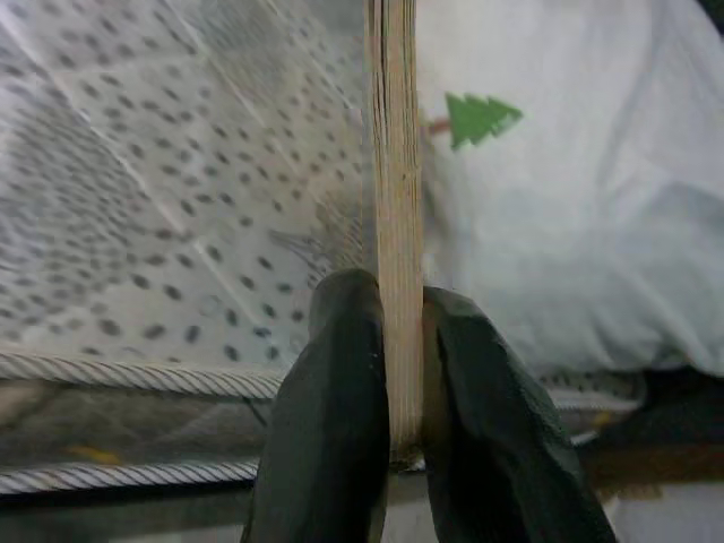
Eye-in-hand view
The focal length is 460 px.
Judging from the image, how far is the spot at pixel [430, 294] from the spot at pixel [329, 83], in cm? Reply in plain English. Roughly 31.5 centimetres in a straight line.
Judging from the image, how far is the spot at pixel [86, 293] from the spot at pixel [292, 263], in cm? Reply in plain English. Roughly 10.5 centimetres in a straight line.
Judging from the image, how far is the spot at pixel [561, 69] from the spot at pixel [487, 134], in cm? Reply in plain English. Roughly 6.9 centimetres in a straight line.
